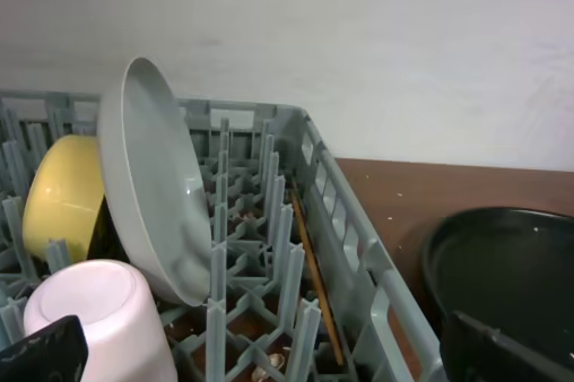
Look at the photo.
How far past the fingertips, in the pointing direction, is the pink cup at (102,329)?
0.061 meters.
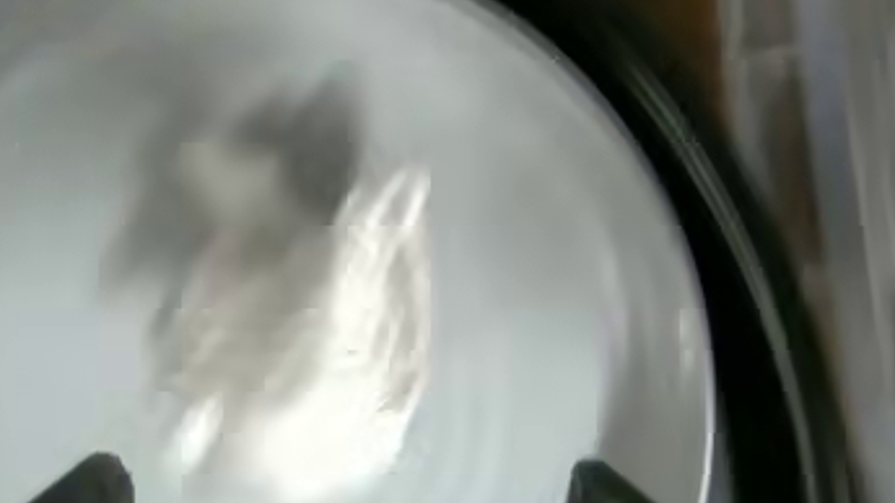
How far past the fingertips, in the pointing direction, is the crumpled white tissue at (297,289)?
0.083 meters.
